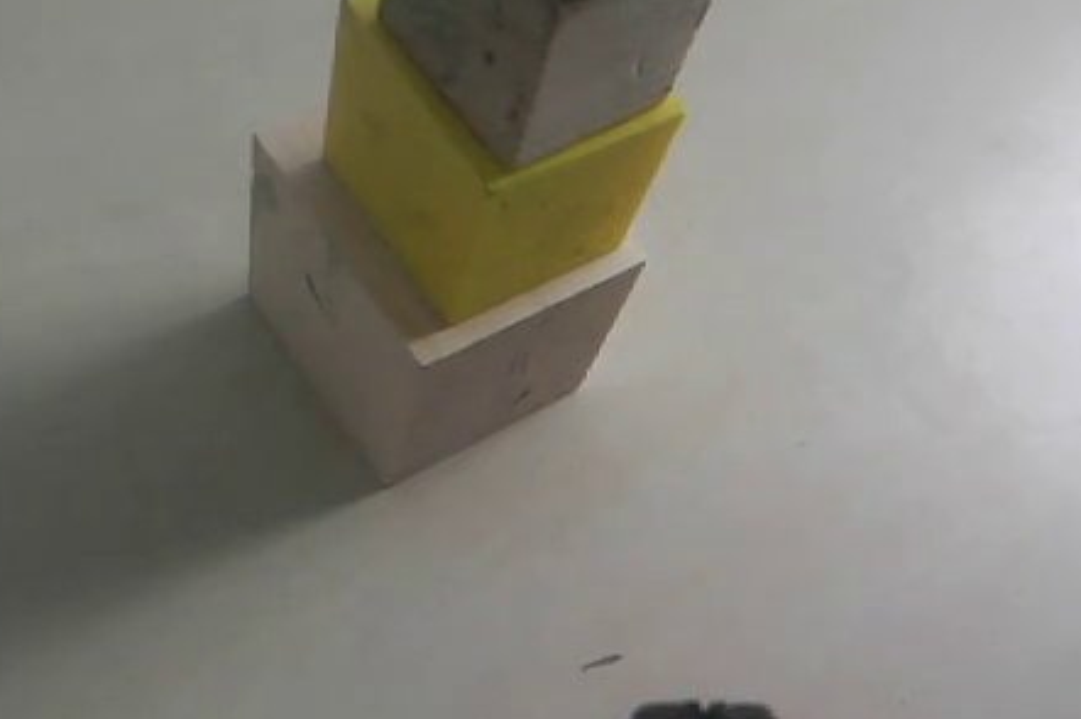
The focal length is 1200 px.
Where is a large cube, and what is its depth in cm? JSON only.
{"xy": [541, 64], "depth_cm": 24.4}
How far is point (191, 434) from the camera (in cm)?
36.5
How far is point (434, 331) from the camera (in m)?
0.317
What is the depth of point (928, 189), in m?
0.518
